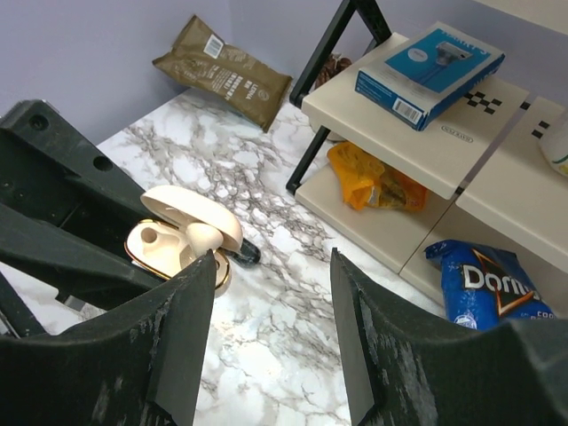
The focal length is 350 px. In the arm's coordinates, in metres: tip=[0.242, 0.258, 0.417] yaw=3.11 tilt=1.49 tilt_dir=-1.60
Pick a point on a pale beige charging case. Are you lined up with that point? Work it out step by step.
Pale beige charging case: at (198, 225)
Spot straight below the gripper: (274, 400)
Error right in the picture ~ -0.033 m
Error up in the picture ~ 0.016 m
Picture right, in the arm's axes = (cos(yaw), sin(yaw)) = (cos(3.11), sin(3.11)) = (-1.000, 0.032)
Picture up, in the arm's axes = (-sin(yaw), cos(yaw)) = (-0.032, -1.000)
Move = error right * picture right + error up * picture up = -0.033 * (-1.000, 0.032) + 0.016 * (-0.032, -1.000) = (0.032, -0.017) m
New position = tip + move = (0.242, 0.258) + (0.032, -0.017) = (0.274, 0.241) m
Length of the move = sqrt(0.032**2 + (-0.017)**2) = 0.036 m
Lined up (within 0.02 m)? 0.036 >= 0.02, so no
